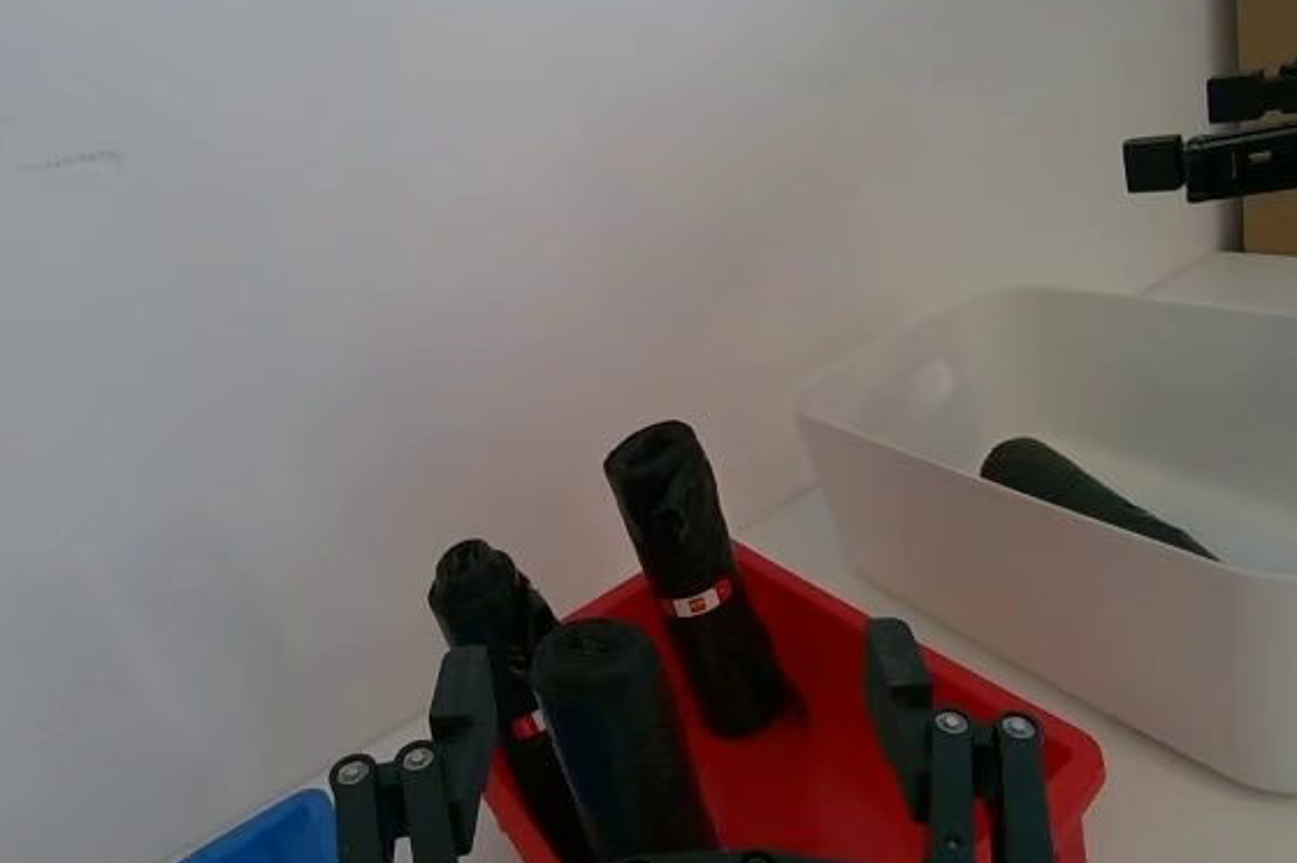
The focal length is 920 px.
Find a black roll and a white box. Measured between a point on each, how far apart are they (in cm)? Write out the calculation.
Black roll: pixel (660, 469), depth ~ 38.7 cm
White box: pixel (1230, 421), depth ~ 48.4 cm
Offset in the image plane ~ 30.7 cm
Depth offset = 48.4 - 38.7 = 9.7 cm
Total distance = sqrt(offset in the image plane**2 + depth offset**2) = sqrt(30.7**2 + 9.7**2) = 32.2 cm
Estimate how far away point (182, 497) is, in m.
0.444
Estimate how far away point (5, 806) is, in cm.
42.1
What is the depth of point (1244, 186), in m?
0.298
